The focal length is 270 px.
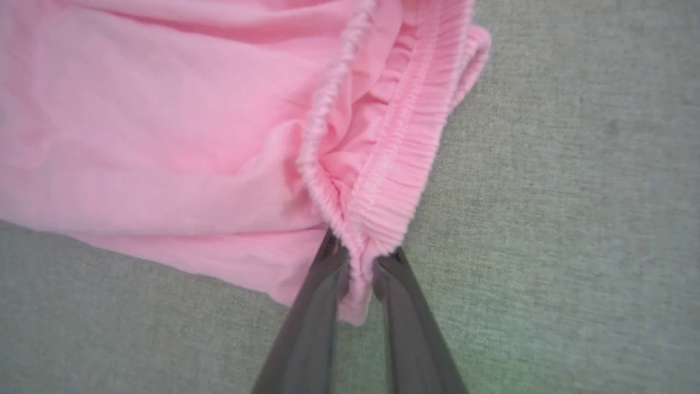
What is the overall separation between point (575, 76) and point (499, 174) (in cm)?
4.7

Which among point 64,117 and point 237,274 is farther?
point 64,117

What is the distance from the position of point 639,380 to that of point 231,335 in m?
0.14

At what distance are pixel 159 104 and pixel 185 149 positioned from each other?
2.8cm

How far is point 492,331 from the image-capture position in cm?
8.9

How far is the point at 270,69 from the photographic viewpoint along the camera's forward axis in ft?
0.38

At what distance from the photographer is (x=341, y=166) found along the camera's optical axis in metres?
0.10

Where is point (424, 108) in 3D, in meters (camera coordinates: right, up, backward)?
(0.026, 0.031, -0.095)

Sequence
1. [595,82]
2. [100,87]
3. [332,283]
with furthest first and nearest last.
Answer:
1. [100,87]
2. [595,82]
3. [332,283]

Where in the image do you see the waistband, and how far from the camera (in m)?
(394,164), 0.093 m

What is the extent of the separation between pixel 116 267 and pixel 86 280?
0.02 m

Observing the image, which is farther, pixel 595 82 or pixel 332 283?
pixel 595 82

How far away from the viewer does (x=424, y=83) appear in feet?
0.32

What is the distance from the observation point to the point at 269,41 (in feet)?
0.39

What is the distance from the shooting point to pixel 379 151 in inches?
3.79

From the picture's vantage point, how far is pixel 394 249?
0.09 metres

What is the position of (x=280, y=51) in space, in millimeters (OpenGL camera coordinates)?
(-31, 63, -118)

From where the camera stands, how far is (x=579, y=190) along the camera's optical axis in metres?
0.09
